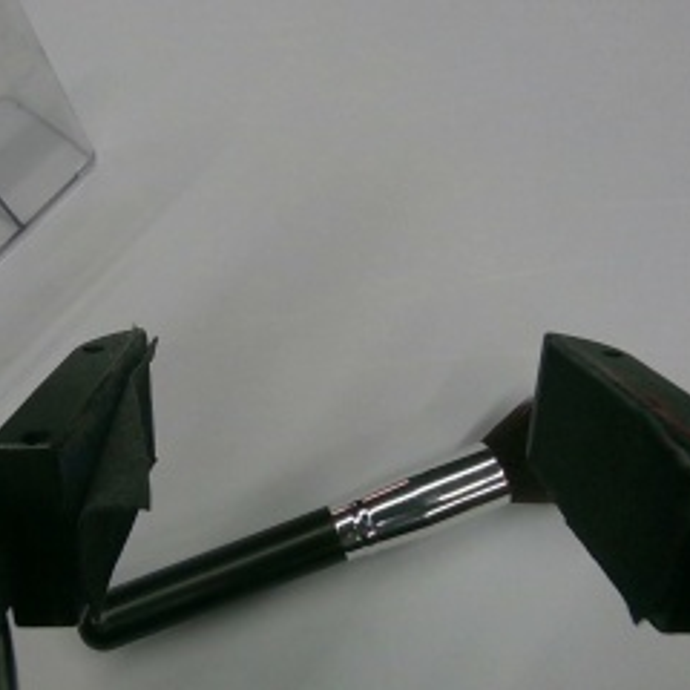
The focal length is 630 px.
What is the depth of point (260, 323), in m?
0.220
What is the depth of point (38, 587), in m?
0.072
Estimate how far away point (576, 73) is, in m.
0.251
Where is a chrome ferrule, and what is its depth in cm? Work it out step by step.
Position in the image: (452, 490)
Edges: (338, 536), (500, 471)
Span in the image = √((500 − 338)² + (536 − 471)²) = 175 px
Physical span ≈ 5.1 cm
Depth = focal length × physical span ÷ span in the image = 630 × 5.1 ÷ 175 = 18.4 cm
